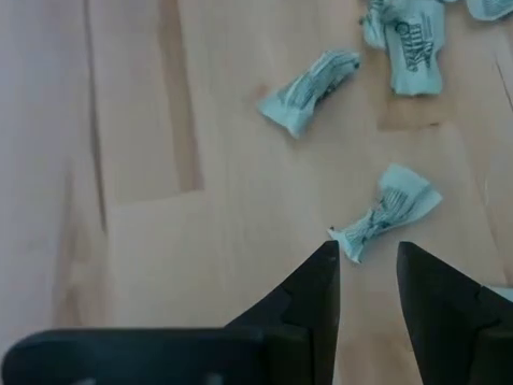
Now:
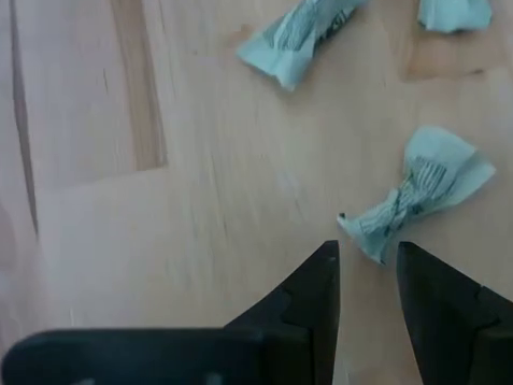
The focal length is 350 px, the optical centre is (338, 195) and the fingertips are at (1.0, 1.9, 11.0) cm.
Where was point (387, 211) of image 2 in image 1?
[364, 225]
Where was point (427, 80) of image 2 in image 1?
[396, 130]
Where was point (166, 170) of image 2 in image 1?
[203, 192]
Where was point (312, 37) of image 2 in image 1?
[313, 98]
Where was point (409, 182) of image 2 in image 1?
[380, 204]
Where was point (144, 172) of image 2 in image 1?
[187, 193]
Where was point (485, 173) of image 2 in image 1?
[435, 200]
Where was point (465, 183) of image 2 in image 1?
[420, 206]
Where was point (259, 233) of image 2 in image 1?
[271, 242]
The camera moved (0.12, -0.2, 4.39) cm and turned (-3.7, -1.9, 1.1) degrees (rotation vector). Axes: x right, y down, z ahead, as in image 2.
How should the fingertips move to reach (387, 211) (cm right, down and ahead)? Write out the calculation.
In image 1: (364, 225)
Lens distortion: small
Corrected for the turn = (364, 225) rotated by (3.7, 1.9, -1.1) degrees = (376, 202)
Parallax in x = 376 - 387 = -11 px
Pixels from centre = 376 - 338 = 38 px
Depth = (focal length × move right - pixels from centre × move ahead) / parallax = (350 × 0.12 - 38 × 4.39) / (-11) = (42 - 166.82) / (-11) = -124.82 / (-11) = 11.3 cm
Right of the camera = (x - centre x) × depth / focal length = (387 - 338) × 11.3 / 350 = 1.6 cm
Down from the camera = (y - centre y) × depth / focal length = (211 - 195) × 11.3 / 350 = 0.5 cm
Offset = (right, down, depth) - fingertips = (1.6, 0.5, 11.3) - (1.0, 1.9, 11.0) = (0.6, -1.4, 0.3) cm
Between the fingers? maybe
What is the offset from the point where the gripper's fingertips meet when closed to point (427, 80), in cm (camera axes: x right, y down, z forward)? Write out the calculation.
In image 1: (396, 130)
Lens distortion: small
Corrected for the turn = (396, 130) rotated by (3.7, 1.9, -1.1) degrees = (407, 105)
Parallax in y = 105 - 80 = 25 px
Pixels from centre = 105 - 195 = -90 px
Depth = (focal length × move down - pixels from centre × move ahead) / parallax = (350 × (-0.2) - (-90) × 4.39) / 25 = (-70 - (-395.1)) / 25 = 325.1 / 25 = 13.0 cm
Right of the camera = (x - centre x) × depth / focal length = (427 - 338) × 13.0 / 350 = 3.3 cm
Down from the camera = (y - centre y) × depth / focal length = (80 - 195) × 13.0 / 350 = -4.3 cm
Offset = (right, down, depth) - fingertips = (3.3, -4.3, 13.0) - (1.0, 1.9, 11.0) = (2.3, -6.2, 2.0) cm
Between the fingers? no
